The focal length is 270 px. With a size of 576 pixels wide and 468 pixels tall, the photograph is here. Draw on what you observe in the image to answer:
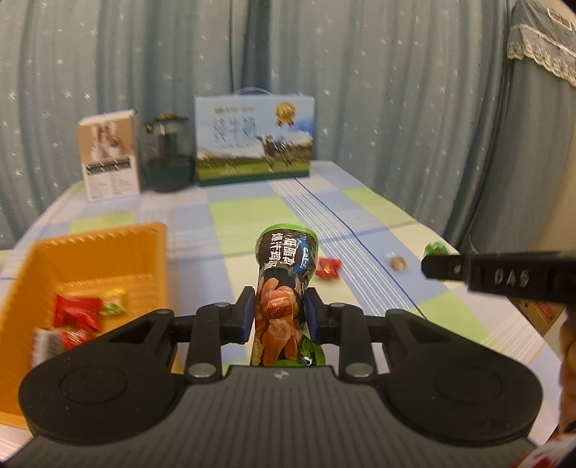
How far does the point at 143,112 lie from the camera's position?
67.9 centimetres

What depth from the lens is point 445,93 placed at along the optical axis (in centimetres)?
88.7

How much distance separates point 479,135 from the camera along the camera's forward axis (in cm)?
102.3

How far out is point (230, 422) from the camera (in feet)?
0.142

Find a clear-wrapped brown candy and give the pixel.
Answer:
[397,262]

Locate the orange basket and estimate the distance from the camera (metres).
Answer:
[94, 248], 0.299 metres

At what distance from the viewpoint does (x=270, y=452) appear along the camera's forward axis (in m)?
0.036

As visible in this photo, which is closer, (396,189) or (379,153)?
(379,153)

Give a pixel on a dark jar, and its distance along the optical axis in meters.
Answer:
[166, 158], 0.542 meters

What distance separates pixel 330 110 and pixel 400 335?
850 mm

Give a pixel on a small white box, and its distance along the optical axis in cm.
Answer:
(110, 155), 48.7 cm

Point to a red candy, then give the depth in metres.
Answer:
(328, 268), 0.357 metres

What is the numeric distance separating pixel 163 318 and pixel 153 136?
530 millimetres

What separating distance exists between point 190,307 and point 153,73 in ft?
2.338

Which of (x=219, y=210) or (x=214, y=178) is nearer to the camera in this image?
(x=219, y=210)

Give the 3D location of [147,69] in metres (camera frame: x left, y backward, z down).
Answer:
(0.393, -0.618, -0.465)

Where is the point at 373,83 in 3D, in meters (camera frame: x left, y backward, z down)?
(-0.315, -0.786, -0.492)

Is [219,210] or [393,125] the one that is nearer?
[219,210]

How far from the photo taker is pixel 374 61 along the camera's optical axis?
748 millimetres

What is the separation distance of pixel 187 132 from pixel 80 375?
57.7cm

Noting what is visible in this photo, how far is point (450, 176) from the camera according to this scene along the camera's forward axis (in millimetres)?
1039

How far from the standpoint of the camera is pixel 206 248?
40.2cm

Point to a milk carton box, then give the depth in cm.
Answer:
(254, 139), 58.7 cm
